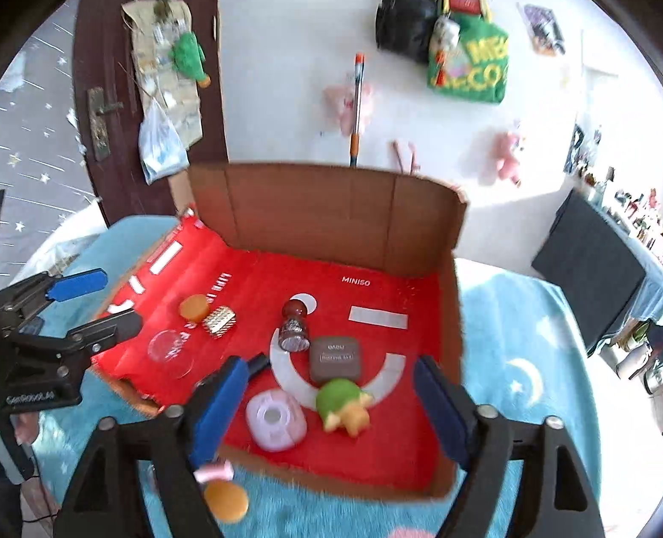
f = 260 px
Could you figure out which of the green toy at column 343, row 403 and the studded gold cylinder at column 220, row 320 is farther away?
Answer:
The studded gold cylinder
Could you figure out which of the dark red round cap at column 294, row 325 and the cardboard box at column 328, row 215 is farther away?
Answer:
The cardboard box
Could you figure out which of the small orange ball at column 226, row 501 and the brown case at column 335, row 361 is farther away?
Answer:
The brown case
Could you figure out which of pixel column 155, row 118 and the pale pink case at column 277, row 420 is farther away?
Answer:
Pixel column 155, row 118
